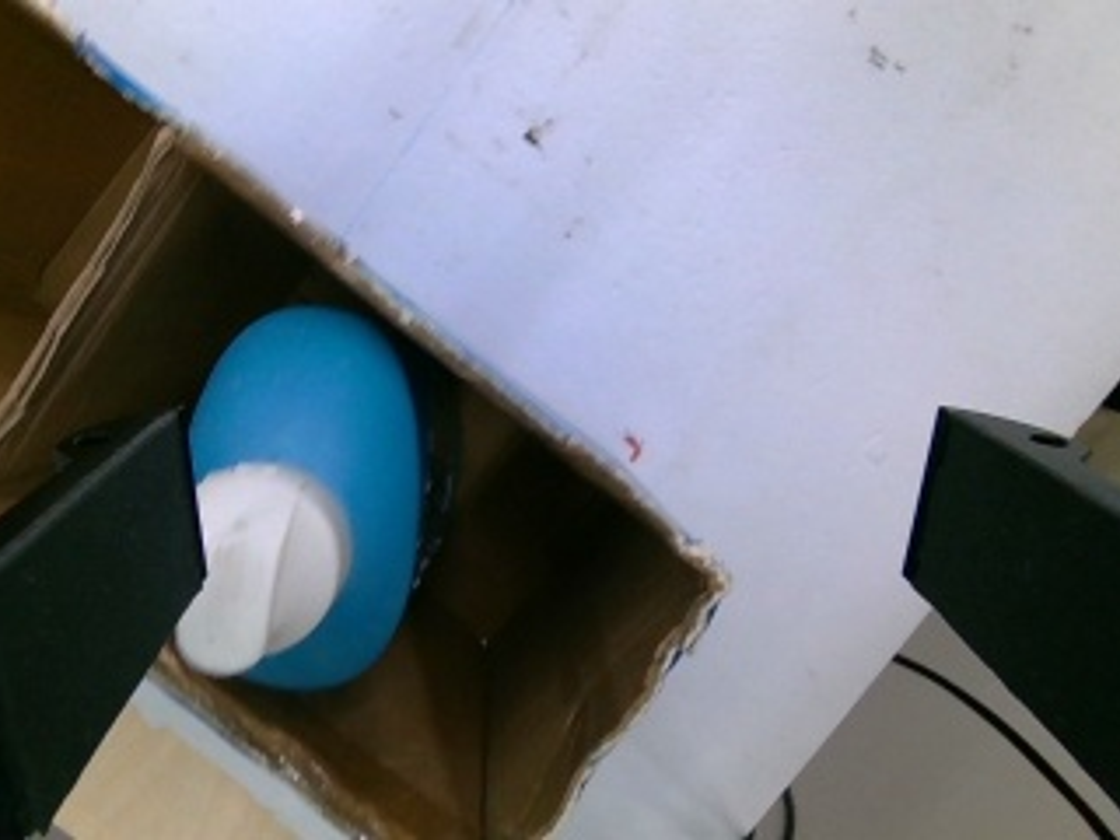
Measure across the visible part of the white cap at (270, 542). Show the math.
Physical size ≈ 3.3 cm
Endpoints: (253, 662), (281, 468)
Size in pixels = √((281 - 253)² + (662 - 468)²) = 196 px
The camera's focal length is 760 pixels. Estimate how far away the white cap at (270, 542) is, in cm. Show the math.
Depth = focal length · physical size / size in pixels = 760 · 3.3 / 196 = 12.8 cm
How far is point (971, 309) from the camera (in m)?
0.316
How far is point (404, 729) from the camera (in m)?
0.210
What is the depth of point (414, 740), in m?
0.209
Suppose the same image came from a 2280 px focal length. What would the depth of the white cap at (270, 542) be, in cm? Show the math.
Depth = focal length · physical size / size in pixels = 2280 · 3.3 / 196 = 38.4 cm
